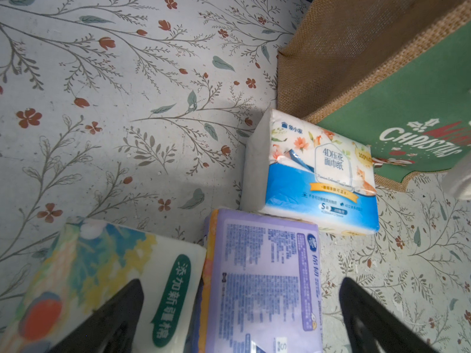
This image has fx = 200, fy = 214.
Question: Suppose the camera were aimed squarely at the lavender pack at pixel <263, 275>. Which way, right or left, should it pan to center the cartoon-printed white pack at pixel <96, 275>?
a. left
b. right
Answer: a

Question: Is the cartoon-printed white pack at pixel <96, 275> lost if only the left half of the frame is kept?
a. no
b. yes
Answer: a

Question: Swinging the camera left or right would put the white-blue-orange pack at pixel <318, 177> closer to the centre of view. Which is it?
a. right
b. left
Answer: a

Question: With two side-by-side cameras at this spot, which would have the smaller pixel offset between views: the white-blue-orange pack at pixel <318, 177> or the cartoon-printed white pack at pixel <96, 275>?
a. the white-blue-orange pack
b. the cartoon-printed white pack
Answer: a

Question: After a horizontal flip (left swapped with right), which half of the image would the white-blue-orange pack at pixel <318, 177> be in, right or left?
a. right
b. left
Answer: b

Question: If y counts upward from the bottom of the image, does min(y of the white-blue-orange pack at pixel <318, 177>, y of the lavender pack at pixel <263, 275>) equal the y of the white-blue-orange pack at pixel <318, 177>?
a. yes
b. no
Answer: b

